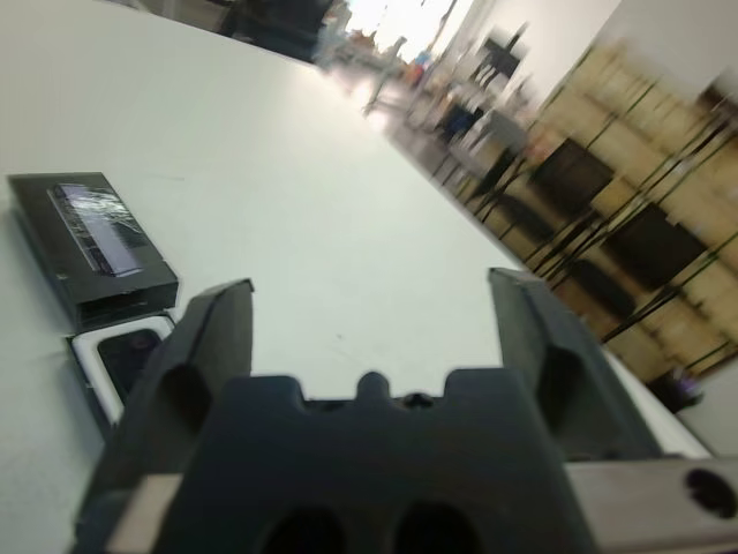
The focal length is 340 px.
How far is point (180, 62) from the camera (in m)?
0.50
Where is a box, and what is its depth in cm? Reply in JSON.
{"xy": [108, 276], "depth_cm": 18.8}
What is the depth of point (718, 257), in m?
1.98
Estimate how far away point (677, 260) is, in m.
2.01
